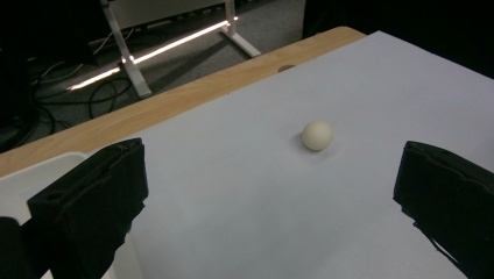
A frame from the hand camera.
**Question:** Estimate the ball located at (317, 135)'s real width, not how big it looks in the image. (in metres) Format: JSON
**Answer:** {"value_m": 0.04}

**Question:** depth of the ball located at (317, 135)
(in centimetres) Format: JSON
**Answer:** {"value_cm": 33}

